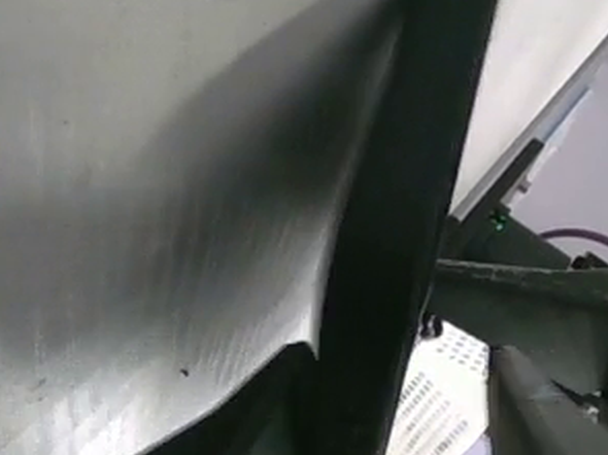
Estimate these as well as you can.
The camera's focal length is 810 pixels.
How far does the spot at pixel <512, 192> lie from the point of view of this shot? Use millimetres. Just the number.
550
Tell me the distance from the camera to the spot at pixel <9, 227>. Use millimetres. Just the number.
78
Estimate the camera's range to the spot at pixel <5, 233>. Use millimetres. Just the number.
78
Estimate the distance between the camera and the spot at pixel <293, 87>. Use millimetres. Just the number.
118
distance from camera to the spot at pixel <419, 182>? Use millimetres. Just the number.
109
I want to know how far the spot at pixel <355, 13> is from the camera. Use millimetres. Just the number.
121
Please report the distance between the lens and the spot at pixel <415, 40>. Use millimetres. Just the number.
118
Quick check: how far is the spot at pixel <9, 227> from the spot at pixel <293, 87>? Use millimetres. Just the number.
52
